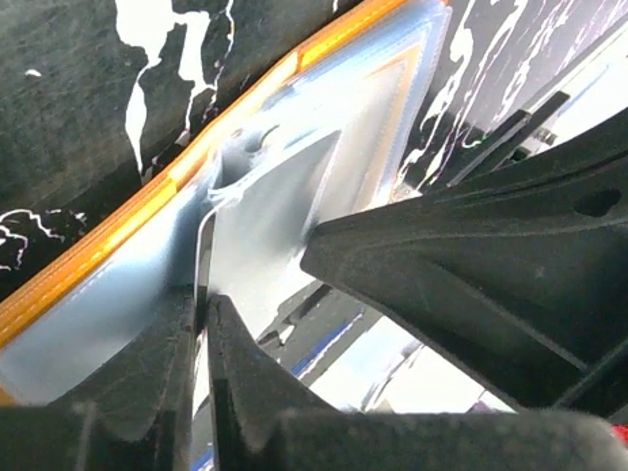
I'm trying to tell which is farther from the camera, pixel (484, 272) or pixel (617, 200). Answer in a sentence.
As for pixel (484, 272) and pixel (617, 200), the farther away is pixel (484, 272).
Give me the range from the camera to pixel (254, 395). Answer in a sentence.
The distance between the camera and pixel (254, 395) comes out to 81 mm.
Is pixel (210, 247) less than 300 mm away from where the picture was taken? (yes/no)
yes
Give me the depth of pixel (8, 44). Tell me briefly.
The distance from the camera to pixel (8, 44) is 73 mm.
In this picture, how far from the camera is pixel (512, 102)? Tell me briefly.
The depth of pixel (512, 102) is 362 mm.
